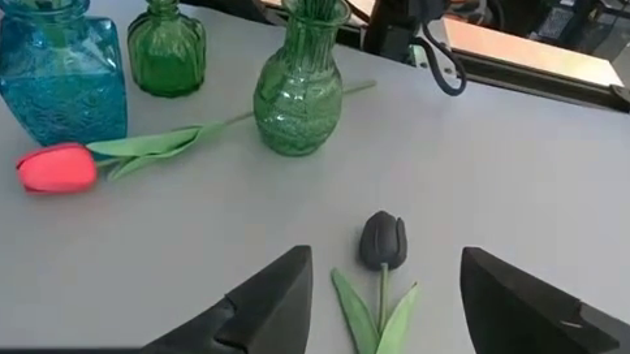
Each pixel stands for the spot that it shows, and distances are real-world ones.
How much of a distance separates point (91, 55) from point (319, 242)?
7.79 inches

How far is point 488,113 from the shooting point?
0.47 meters

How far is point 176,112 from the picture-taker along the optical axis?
39.1 centimetres

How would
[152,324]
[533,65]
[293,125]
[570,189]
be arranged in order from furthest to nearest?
[533,65]
[570,189]
[293,125]
[152,324]

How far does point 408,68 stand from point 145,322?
14.71 inches

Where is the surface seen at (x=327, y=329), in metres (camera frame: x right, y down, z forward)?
(0.009, 0.104, 0.283)

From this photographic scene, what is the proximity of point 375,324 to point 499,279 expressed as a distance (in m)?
0.22

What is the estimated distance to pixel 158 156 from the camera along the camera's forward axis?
1.117 ft

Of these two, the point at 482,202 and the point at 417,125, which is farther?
the point at 417,125

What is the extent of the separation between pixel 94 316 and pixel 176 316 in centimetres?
4.8

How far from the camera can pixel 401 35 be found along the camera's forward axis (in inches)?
17.81

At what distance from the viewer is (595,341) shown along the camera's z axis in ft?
0.19

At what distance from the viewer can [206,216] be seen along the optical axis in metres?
0.33

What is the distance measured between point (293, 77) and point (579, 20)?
6.573 feet

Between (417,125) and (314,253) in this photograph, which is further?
(417,125)

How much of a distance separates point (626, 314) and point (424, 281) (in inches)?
7.19

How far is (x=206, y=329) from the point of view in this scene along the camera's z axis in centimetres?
6.3

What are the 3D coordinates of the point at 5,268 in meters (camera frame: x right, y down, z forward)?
(-0.193, 0.058, 0.277)

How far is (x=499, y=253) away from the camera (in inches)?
13.74

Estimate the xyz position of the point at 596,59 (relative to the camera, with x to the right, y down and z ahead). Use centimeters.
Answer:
(44.4, -18.6, 62.7)

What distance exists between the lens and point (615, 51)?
6.190ft

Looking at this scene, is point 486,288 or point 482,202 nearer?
point 486,288

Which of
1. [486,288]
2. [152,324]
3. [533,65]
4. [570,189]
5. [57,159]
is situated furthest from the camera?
[533,65]
